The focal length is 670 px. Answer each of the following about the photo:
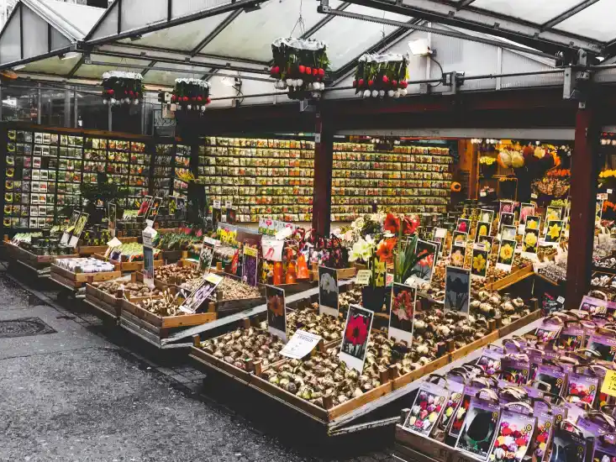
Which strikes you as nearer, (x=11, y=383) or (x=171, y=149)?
(x=11, y=383)

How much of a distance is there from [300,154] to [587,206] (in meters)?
9.10

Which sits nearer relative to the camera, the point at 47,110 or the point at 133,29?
the point at 133,29

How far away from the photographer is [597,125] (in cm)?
741

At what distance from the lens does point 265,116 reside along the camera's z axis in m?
12.9

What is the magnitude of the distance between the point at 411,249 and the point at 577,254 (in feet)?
8.52

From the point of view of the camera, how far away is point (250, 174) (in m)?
15.5

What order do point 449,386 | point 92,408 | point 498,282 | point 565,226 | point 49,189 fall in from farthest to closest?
point 49,189, point 565,226, point 498,282, point 92,408, point 449,386

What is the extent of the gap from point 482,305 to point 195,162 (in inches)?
422

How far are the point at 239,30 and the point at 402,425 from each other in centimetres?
748

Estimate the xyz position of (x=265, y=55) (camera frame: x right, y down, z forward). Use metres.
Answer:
(-0.69, -2.90, 11.05)

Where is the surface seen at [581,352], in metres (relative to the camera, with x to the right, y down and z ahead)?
(1.82, 0.81, 4.40)

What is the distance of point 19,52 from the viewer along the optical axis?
12624 millimetres

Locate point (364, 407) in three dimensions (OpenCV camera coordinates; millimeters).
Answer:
(404, 1268, 4776)

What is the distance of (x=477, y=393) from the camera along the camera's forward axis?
376 cm

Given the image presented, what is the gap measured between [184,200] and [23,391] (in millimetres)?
8613

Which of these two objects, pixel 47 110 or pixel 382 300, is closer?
pixel 382 300

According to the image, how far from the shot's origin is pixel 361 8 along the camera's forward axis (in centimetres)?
877

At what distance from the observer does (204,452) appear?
4.97 metres

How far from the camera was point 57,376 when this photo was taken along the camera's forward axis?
667 centimetres

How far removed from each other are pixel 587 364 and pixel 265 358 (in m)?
2.68

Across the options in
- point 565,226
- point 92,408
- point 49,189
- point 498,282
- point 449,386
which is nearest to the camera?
point 449,386

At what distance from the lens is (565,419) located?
11.4 feet
